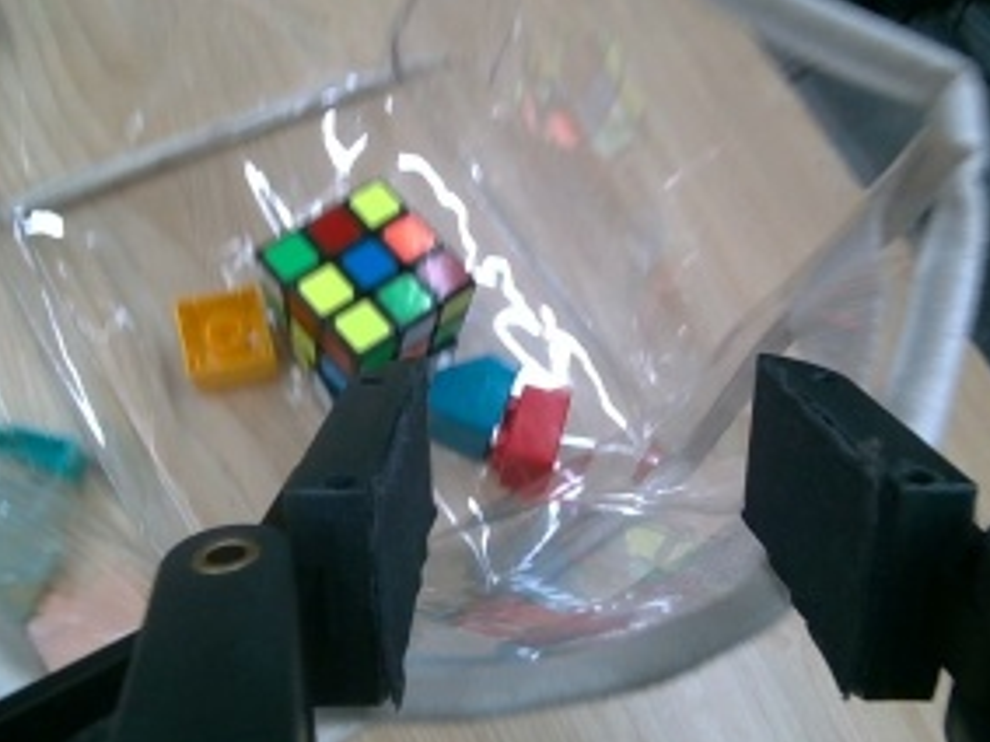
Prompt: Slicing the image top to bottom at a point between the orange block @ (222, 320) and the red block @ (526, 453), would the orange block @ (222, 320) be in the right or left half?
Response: Left

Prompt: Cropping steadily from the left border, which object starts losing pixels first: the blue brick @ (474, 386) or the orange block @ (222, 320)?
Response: The orange block

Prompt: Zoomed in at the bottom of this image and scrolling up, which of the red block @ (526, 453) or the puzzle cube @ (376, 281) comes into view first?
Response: The red block

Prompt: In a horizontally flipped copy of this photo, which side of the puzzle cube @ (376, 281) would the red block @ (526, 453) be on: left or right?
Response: Left

